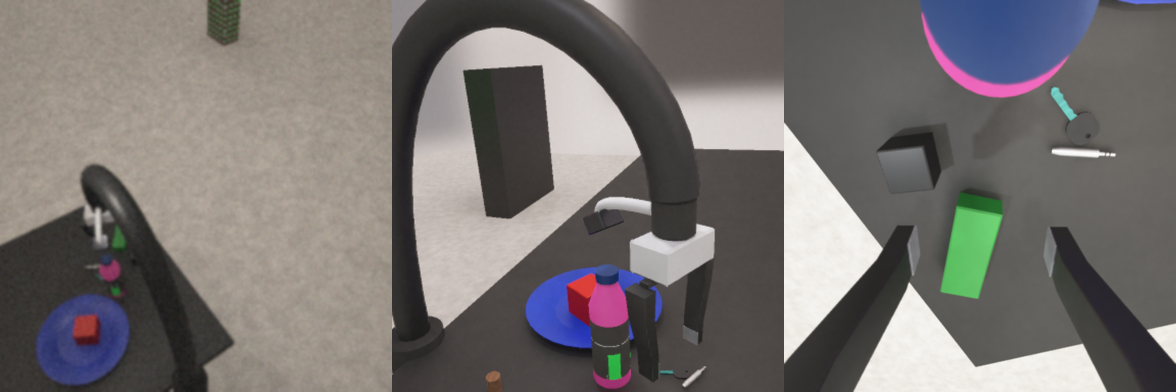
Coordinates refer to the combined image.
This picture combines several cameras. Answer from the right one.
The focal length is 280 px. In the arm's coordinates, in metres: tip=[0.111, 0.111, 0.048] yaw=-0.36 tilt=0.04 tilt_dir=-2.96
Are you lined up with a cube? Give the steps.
Cube: pixel (910, 163)
Going straight down, the gripper lands at: (986, 169)
Offset right in the image ≈ -0.055 m
Offset up in the image ≈ 0.019 m
Image right, in the arm's axes = (cos(yaw), sin(yaw)) = (cos(-0.36), sin(-0.36)) = (0.936, -0.352)
Image up, in the arm's axes = (-sin(yaw), cos(yaw)) = (0.352, 0.936)
Move = offset right × image right + offset up × image up = -0.055 × (0.936, -0.352) + 0.019 × (0.352, 0.936) = (-0.045, 0.037) m
Target = tip + move = (0.111, 0.111) + (-0.045, 0.037) = (0.066, 0.148) m
Length of the move = √((-0.045)² + 0.037²) = 0.058 m
Lined up (within 0.02 m)? 0.058 ≥ 0.02, so no
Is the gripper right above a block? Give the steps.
Block: pixel (971, 244)
Going straight down, the gripper lands at: (986, 169)
Offset right in the image ≈ -0.012 m
Offset up in the image ≈ -0.061 m
Image right, in the arm's axes = (cos(yaw), sin(yaw)) = (cos(-0.36), sin(-0.36)) = (0.936, -0.352)
Image up, in the arm's axes = (-sin(yaw), cos(yaw)) = (0.352, 0.936)
Move = offset right × image right + offset up × image up = -0.012 × (0.936, -0.352) + (-0.061) × (0.352, 0.936) = (-0.033, -0.053) m
Target = tip + move = (0.111, 0.111) + (-0.033, -0.053) = (0.078, 0.058) m
Length of the move = √((-0.033)² + (-0.053)²) = 0.062 m
Lined up (within 0.02 m)? 0.062 ≥ 0.02, so no
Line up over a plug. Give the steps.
Plug: pixel (1080, 152)
Going straight down, the gripper lands at: (986, 169)
Offset right in the image ≈ 0.074 m
Offset up in the image ≈ 0.019 m
Image right, in the arm's axes = (cos(yaw), sin(yaw)) = (cos(-0.36), sin(-0.36)) = (0.936, -0.352)
Image up, in the arm's axes = (-sin(yaw), cos(yaw)) = (0.352, 0.936)
Move = offset right × image right + offset up × image up = 0.074 × (0.936, -0.352) + 0.019 × (0.352, 0.936) = (0.076, -0.008) m
Target = tip + move = (0.111, 0.111) + (0.076, -0.008) = (0.187, 0.103) m
Length of the move = √(0.076² + (-0.008)²) = 0.076 m
Already lined up (within 0.02 m)? 0.076 ≥ 0.02, so no
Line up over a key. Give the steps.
Key: pixel (1078, 121)
Going straight down, the gripper lands at: (986, 169)
Offset right in the image ≈ 0.069 m
Offset up in the image ≈ 0.043 m
Image right, in the arm's axes = (cos(yaw), sin(yaw)) = (cos(-0.36), sin(-0.36)) = (0.936, -0.352)
Image up, in the arm's axes = (-sin(yaw), cos(yaw)) = (0.352, 0.936)
Move = offset right × image right + offset up × image up = 0.069 × (0.936, -0.352) + 0.043 × (0.352, 0.936) = (0.080, 0.016) m
Target = tip + move = (0.111, 0.111) + (0.080, 0.016) = (0.191, 0.127) m
Length of the move = √(0.080² + 0.016²) = 0.082 m
Already lined up (within 0.02 m)? 0.082 ≥ 0.02, so no
